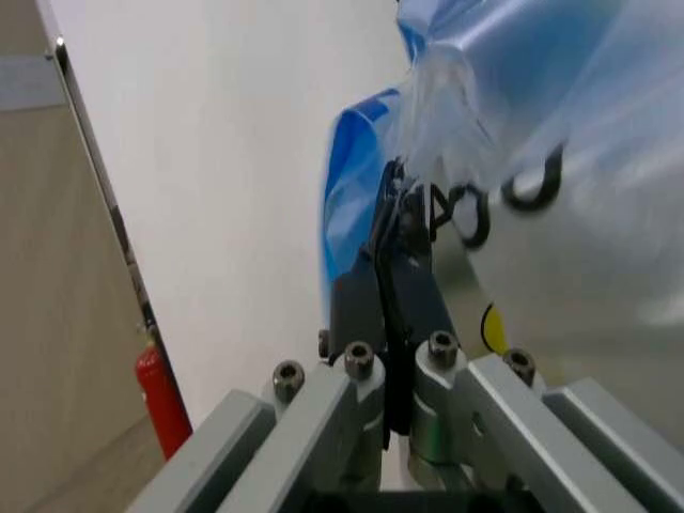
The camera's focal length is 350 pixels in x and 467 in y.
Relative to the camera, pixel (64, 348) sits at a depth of 1.846 meters.
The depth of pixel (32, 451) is 1.743 meters.
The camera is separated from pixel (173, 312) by 0.743 meters.
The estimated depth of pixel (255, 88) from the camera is 0.461 meters.
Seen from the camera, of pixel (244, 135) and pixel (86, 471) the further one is pixel (86, 471).
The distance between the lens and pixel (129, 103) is 0.648 meters.
